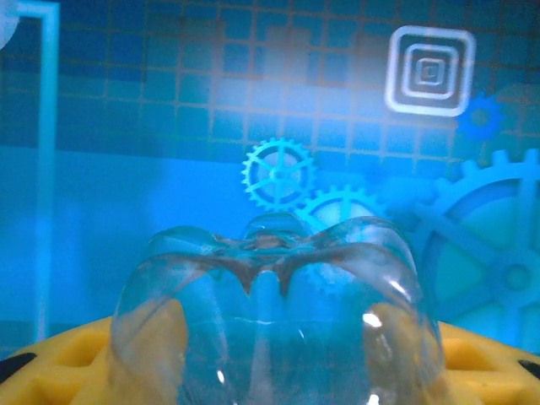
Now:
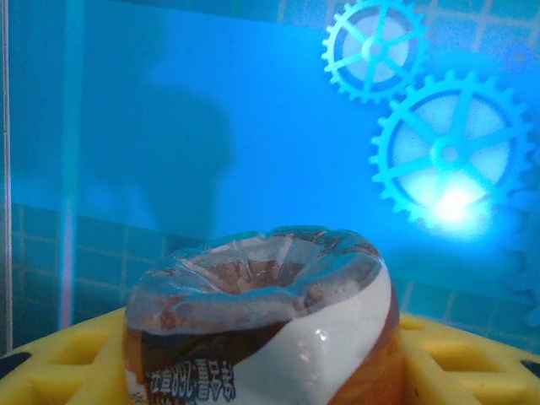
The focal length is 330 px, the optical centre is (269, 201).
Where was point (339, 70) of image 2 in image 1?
[255, 190]
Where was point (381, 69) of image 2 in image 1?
[286, 188]
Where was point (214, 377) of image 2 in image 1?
moved
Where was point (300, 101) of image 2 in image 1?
[229, 214]
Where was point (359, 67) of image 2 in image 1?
[270, 188]
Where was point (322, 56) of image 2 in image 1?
[242, 182]
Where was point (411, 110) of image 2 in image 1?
[310, 213]
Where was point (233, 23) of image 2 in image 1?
[173, 162]
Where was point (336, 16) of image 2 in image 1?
[248, 154]
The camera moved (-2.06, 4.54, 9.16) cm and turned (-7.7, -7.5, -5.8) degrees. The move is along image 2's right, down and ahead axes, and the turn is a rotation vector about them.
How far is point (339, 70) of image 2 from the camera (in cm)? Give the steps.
In image 1: (255, 190)
Lens distortion: small
Without the rotation = (255, 190) rotated by (7.7, 7.5, 5.8) degrees = (302, 146)
Disparity in y = 146 − 70 = 76 px
Pixels from centre = 146 − 201 = -55 px
Depth = (focal length × move down − pixels from centre × move ahead) ÷ disparity = (330 × 4.54 − (-55) × 9.16) ÷ 76 = (1498.2 − (-503.8)) ÷ 76 = 2002 ÷ 76 = 26.3 cm
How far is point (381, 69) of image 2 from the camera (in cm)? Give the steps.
In image 1: (286, 188)
Lens distortion: small
Without the rotation = (286, 188) rotated by (7.7, 7.5, 5.8) degrees = (334, 147)
Disparity in y = 147 − 69 = 78 px
Pixels from centre = 147 − 201 = -54 px
Depth = (focal length × move down − pixels from centre × move ahead) ÷ disparity = (330 × 4.54 − (-54) × 9.16) ÷ 78 = (1498.2 − (-494.64)) ÷ 78 = 1992.84 ÷ 78 = 25.5 cm
